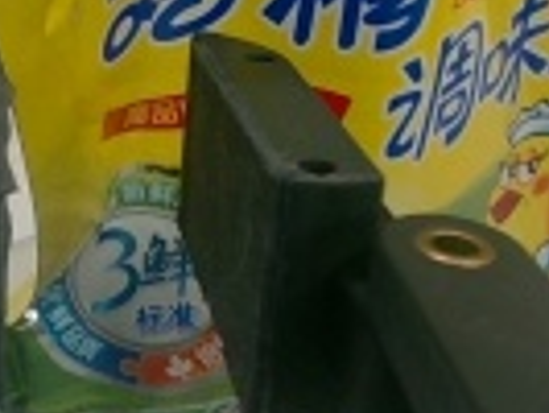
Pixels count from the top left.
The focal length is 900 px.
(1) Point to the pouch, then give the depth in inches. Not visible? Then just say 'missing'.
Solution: (x=406, y=14), 5.0 inches
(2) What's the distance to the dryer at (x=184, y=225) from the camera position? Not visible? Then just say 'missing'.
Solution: missing
